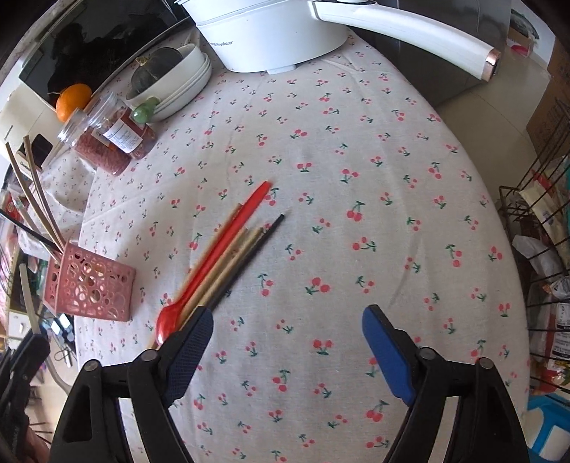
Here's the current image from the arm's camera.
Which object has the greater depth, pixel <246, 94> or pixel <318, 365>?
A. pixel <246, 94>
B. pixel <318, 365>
A
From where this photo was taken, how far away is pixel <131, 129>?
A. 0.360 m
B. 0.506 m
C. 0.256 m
C
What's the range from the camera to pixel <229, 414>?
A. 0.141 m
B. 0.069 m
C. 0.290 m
A
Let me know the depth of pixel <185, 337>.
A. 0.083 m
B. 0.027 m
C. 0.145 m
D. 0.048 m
A
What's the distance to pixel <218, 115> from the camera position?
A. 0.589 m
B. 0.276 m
B
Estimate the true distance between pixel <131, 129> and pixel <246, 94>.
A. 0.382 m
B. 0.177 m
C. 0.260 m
B
